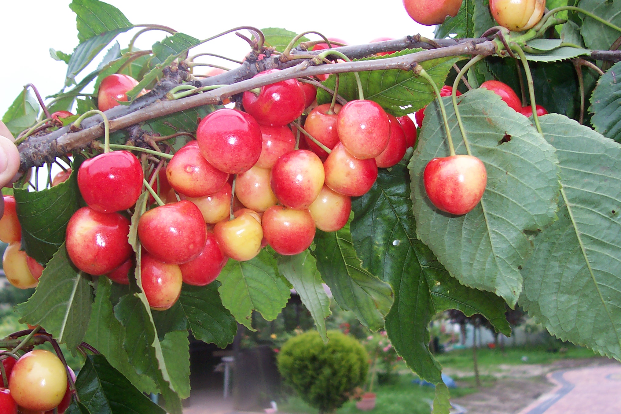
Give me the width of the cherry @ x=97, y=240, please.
2.5cm
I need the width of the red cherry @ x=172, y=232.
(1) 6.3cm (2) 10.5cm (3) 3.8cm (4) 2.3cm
(4) 2.3cm
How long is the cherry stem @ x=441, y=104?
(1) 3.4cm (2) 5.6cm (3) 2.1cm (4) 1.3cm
(1) 3.4cm
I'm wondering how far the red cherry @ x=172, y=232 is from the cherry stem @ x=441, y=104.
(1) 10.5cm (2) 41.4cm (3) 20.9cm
(1) 10.5cm
